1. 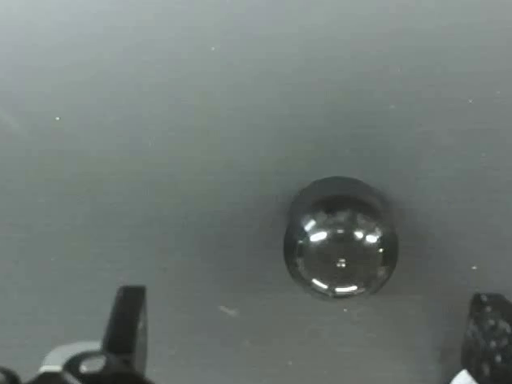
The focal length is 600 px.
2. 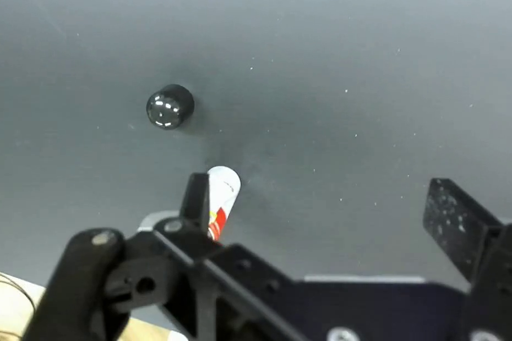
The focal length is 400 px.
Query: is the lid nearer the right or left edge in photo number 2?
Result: left
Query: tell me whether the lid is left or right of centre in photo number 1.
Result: right
